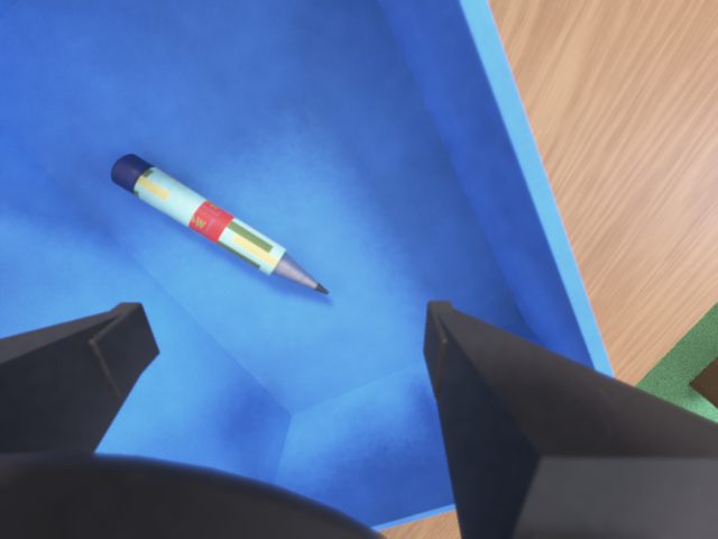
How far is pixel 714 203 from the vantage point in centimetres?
13.6

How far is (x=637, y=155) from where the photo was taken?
129mm

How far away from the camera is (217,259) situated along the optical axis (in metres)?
0.152

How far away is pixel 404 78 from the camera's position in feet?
0.381

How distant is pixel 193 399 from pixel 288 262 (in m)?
0.079

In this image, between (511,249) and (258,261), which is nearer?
(511,249)

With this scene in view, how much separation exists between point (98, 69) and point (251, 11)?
0.210 ft

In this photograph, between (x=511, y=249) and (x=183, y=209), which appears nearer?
(x=511, y=249)

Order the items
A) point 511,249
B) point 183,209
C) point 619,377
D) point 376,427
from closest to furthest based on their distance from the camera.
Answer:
point 511,249, point 183,209, point 376,427, point 619,377

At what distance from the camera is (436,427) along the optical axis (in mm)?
140

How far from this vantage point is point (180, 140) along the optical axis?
12.8 centimetres

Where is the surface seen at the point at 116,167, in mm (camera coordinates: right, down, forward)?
(-94, -39, 120)

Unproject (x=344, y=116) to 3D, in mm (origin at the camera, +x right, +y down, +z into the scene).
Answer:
(-6, -61, 123)

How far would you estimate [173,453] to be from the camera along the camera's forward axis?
0.417 ft

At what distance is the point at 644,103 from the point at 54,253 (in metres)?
0.239

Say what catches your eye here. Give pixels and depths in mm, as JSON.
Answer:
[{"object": "bin", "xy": [312, 181], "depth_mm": 134}, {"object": "marker", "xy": [208, 219], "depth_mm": 129}]

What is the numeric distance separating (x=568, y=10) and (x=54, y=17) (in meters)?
0.183

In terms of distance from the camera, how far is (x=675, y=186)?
0.134 meters
